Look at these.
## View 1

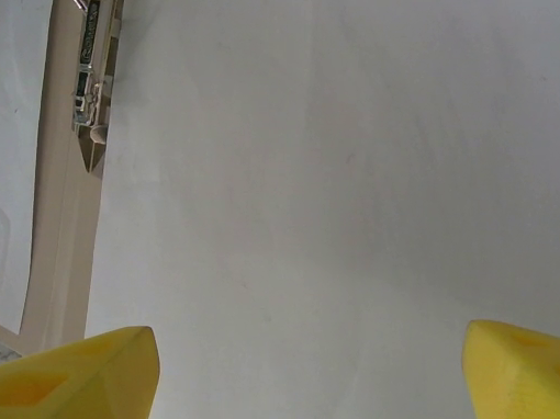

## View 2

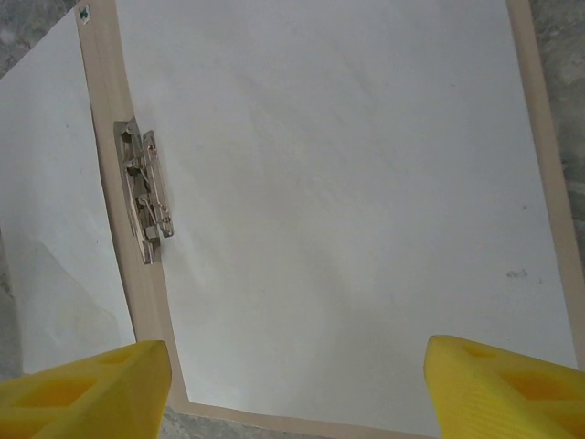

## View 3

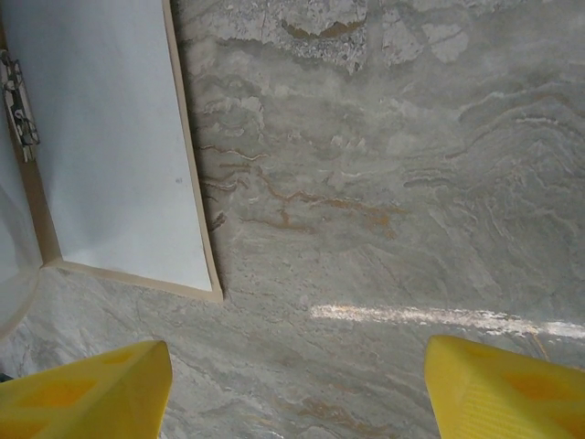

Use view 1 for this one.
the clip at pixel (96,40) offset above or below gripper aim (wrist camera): 5 centimetres up
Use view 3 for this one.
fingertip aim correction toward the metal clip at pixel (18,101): 24 centimetres left, 3 centimetres up
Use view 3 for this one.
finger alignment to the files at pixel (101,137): 14 centimetres left, 2 centimetres up
